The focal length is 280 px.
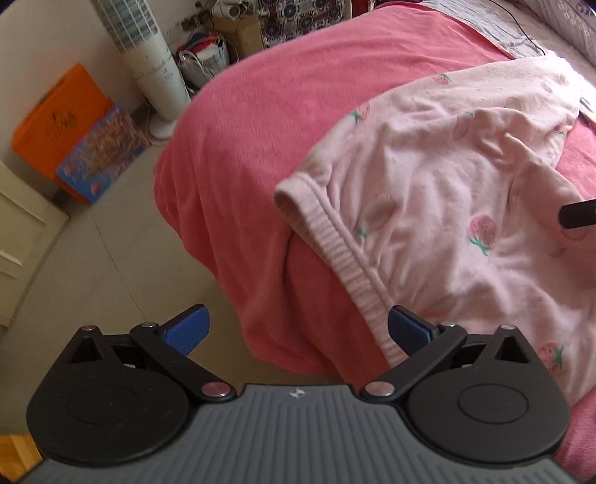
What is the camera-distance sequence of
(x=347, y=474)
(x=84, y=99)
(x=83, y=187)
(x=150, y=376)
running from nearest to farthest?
(x=347, y=474) → (x=150, y=376) → (x=84, y=99) → (x=83, y=187)

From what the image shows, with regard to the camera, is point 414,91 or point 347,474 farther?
point 414,91

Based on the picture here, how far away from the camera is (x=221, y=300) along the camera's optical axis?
764mm

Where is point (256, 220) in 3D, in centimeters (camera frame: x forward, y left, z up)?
(22.3, 3.5, 1.8)

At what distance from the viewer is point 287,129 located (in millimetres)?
238

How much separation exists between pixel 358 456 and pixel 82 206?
1.387 metres

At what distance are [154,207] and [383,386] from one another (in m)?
1.031

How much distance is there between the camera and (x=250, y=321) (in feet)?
0.816

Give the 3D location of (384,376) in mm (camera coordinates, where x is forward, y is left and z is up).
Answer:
(65, -23, -36)

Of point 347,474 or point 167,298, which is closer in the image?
point 347,474

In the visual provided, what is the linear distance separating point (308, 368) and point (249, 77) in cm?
31.8

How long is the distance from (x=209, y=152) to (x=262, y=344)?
196 mm

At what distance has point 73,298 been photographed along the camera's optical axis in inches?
32.46

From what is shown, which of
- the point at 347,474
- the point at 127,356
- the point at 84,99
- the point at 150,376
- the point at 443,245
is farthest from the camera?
the point at 84,99

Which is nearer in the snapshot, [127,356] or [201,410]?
[201,410]

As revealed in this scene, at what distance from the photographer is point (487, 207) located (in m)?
0.192

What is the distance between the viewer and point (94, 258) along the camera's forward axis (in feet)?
2.871

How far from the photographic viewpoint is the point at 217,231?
254 millimetres

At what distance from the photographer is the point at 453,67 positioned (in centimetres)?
27.9

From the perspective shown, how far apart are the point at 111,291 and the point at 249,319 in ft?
2.792

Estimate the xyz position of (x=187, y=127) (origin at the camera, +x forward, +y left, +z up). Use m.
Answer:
(0.267, 0.122, 0.124)

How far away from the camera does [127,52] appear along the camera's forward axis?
26.77 inches

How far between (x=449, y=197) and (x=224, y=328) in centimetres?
69.3
